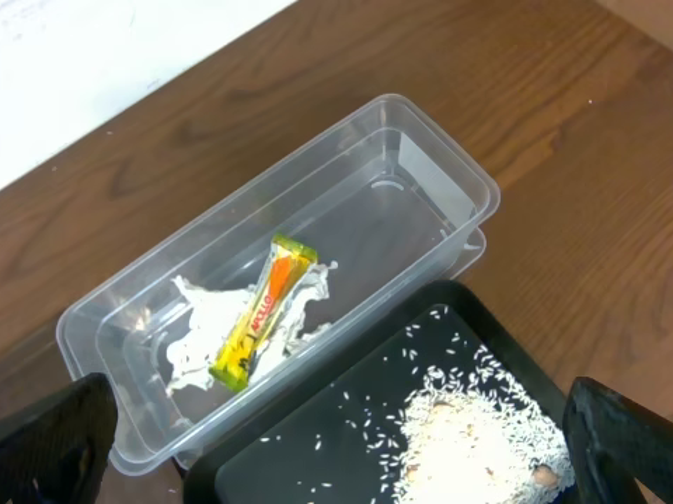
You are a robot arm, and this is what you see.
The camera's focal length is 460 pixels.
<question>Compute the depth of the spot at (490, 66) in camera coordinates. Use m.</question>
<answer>0.497</answer>
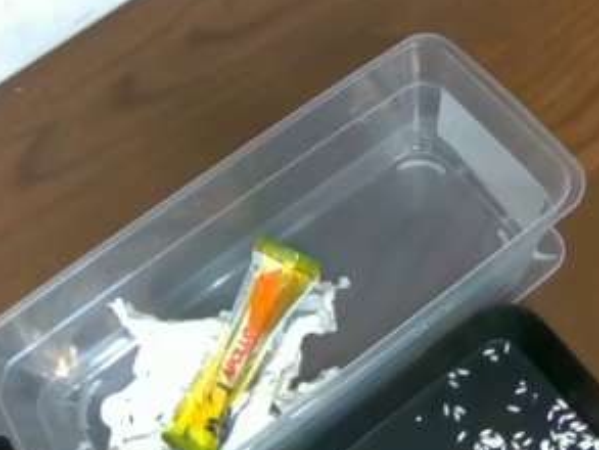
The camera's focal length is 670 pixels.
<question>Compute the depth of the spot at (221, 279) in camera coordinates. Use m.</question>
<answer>0.427</answer>
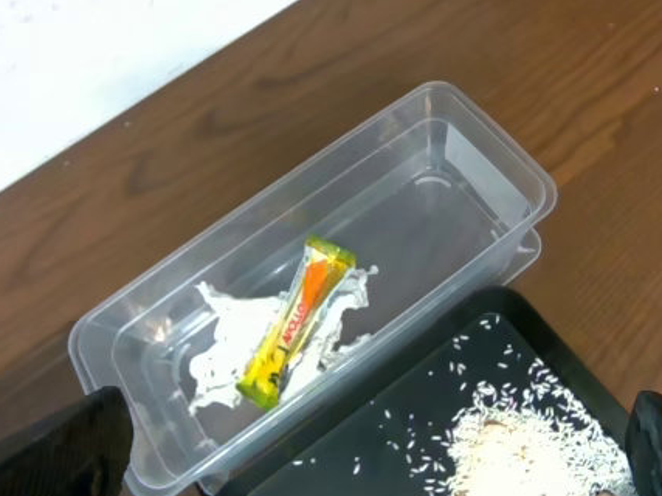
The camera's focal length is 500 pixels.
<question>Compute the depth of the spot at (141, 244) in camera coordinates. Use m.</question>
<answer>0.485</answer>
